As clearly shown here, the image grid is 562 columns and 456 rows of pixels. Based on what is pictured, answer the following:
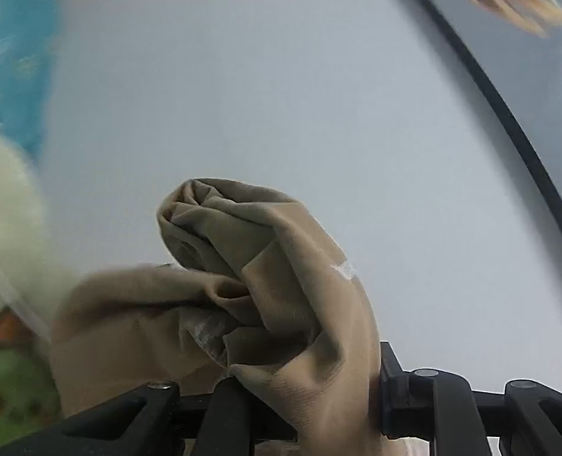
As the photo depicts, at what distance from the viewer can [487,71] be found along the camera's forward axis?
57.4 centimetres

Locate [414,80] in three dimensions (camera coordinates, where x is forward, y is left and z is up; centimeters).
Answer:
(61.5, -19.4, 22.2)

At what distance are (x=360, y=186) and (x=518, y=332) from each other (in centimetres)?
26.6

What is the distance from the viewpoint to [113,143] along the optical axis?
2.246 feet

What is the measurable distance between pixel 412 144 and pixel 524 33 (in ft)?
0.982

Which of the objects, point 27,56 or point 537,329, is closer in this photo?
point 537,329

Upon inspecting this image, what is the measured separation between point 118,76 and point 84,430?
0.799 metres

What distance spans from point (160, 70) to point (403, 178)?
0.474 m

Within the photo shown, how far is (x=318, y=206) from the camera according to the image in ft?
1.834

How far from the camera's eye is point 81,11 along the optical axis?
910 millimetres

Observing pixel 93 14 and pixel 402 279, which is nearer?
pixel 402 279

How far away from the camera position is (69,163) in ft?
2.271

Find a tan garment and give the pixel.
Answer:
(273, 286)

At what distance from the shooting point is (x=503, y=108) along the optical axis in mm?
551

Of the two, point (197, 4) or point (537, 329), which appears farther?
point (197, 4)

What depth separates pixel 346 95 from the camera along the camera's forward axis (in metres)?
0.627

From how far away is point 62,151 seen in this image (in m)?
0.709

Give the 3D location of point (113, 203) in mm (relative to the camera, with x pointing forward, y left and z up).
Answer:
(632, 252, 38)
